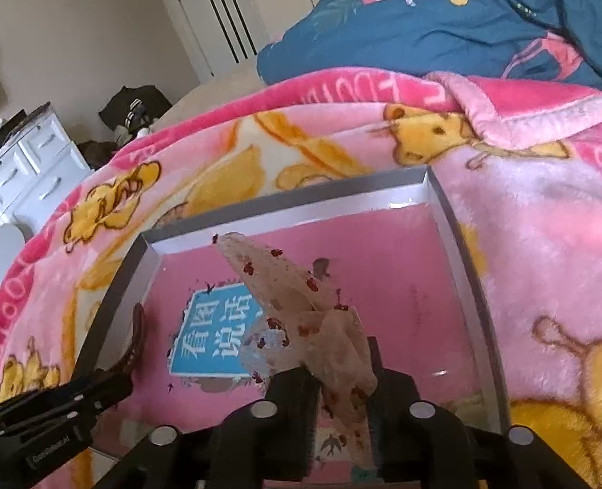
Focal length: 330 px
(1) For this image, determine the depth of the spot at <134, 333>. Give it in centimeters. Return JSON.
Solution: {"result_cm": 25.5}
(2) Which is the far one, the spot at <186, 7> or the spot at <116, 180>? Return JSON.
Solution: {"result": "spot at <186, 7>"}
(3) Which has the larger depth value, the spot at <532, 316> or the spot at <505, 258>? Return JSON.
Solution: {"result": "spot at <505, 258>"}
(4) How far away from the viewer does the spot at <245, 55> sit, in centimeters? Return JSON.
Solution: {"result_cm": 285.7}
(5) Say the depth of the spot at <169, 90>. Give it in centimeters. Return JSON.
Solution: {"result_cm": 256.5}
